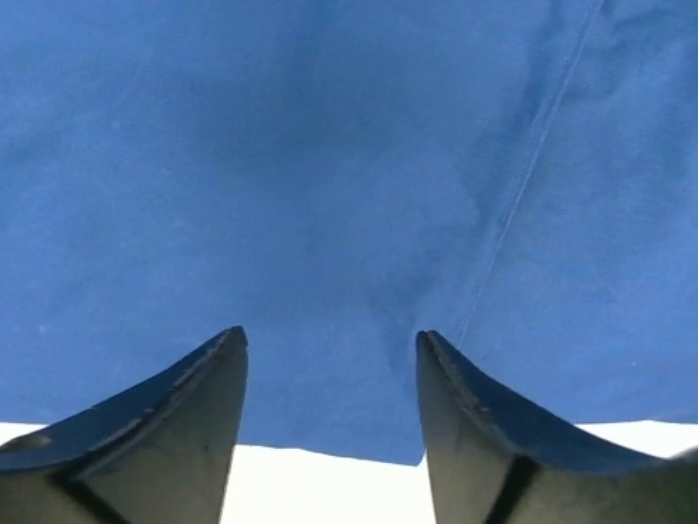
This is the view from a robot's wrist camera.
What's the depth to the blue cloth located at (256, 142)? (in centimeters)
20
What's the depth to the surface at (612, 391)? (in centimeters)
27
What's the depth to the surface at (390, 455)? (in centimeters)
27
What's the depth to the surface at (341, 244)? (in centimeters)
23
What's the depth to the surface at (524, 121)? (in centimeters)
21
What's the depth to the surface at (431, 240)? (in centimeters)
23
